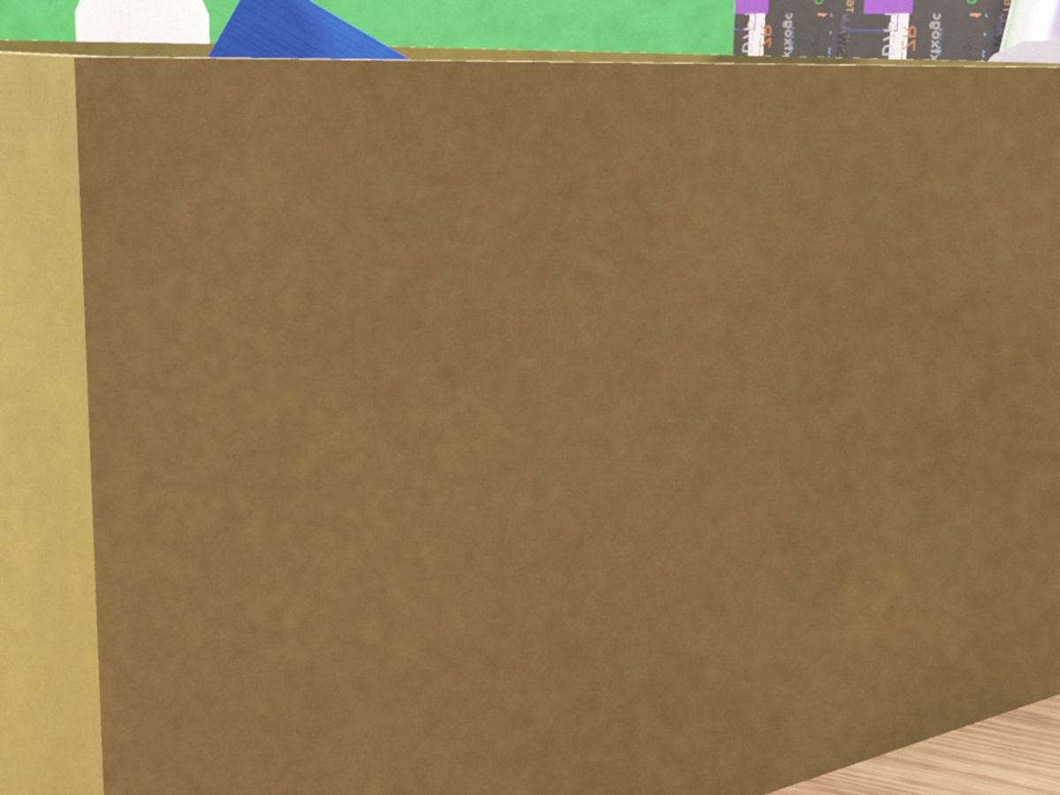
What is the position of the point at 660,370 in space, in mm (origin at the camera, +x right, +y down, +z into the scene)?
(27, -6, 344)

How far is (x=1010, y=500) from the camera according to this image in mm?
422

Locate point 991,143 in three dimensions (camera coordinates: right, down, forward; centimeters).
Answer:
(11.1, -6.1, 39.2)

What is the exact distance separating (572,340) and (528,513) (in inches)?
1.42

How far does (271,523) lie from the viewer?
29.6cm

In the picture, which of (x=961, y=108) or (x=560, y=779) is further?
(x=961, y=108)

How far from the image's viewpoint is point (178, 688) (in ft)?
0.954

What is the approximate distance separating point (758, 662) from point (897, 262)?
9.8cm

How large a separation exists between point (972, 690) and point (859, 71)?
16.9 cm

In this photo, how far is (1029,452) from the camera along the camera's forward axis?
42.3 centimetres

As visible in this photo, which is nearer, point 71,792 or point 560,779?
point 71,792

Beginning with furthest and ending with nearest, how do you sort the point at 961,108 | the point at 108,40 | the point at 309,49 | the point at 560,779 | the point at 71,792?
the point at 108,40
the point at 309,49
the point at 961,108
the point at 560,779
the point at 71,792

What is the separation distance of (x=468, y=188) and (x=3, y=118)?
0.277 ft

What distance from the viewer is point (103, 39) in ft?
3.049

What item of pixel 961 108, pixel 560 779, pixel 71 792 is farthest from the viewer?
pixel 961 108

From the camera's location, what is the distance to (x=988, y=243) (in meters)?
0.398

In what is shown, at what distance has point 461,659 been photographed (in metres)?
0.327

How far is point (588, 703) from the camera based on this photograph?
1.145 feet

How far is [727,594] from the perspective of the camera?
1.206ft

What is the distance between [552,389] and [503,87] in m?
0.061

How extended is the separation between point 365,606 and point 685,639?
8.5 cm

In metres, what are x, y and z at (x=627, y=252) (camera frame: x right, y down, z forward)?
(0.020, -0.030, 0.333)

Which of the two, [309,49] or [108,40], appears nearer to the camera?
[309,49]
